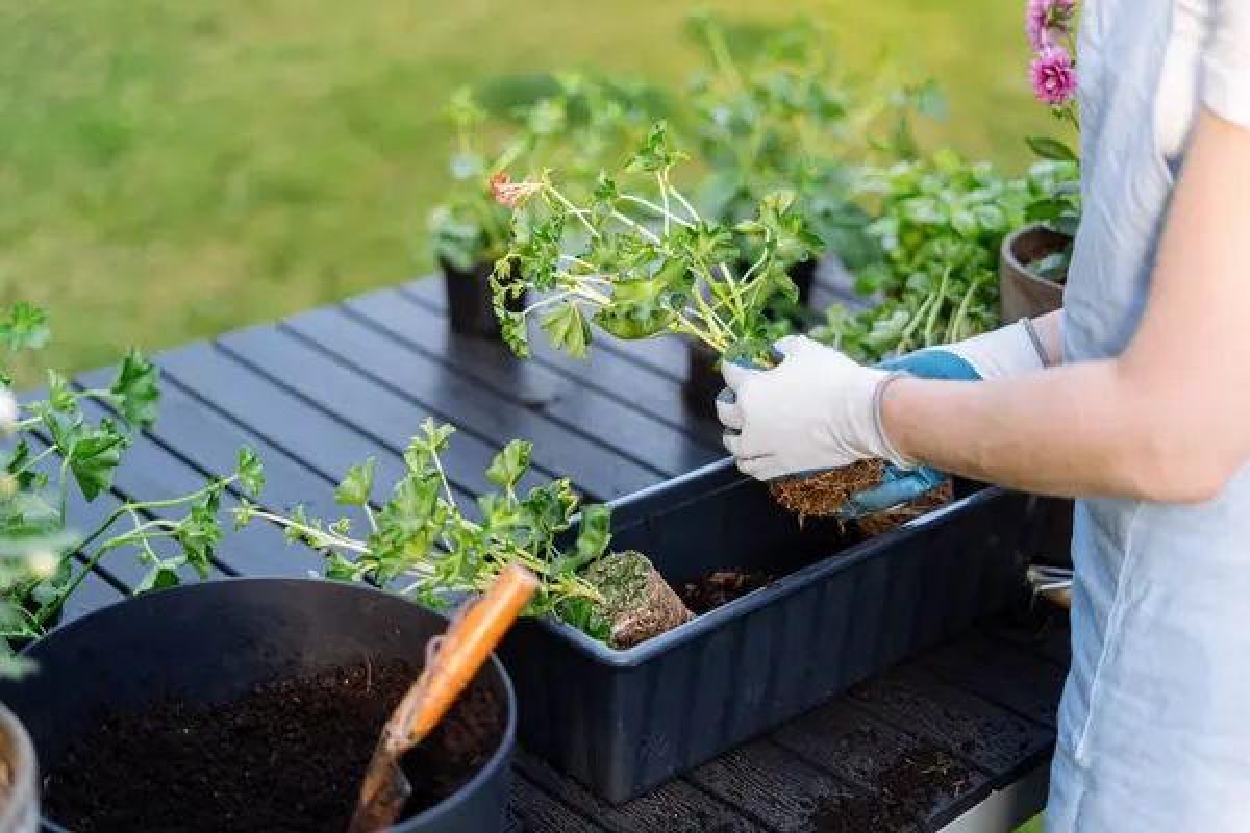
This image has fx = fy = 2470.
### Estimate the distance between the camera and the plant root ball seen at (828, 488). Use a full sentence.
The camera is 201 centimetres from the plant root ball seen at (828, 488).

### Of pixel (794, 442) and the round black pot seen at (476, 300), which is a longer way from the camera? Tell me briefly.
The round black pot seen at (476, 300) is farther.

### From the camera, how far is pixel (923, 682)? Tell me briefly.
About 207 centimetres.

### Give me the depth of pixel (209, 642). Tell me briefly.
Looks like 177 centimetres.

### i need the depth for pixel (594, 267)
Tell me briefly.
Approximately 198 centimetres.

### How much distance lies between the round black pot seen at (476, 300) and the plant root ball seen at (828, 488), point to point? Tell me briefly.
That's roughly 79 centimetres.

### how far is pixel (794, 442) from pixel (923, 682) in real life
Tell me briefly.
Somewhere around 29 centimetres.

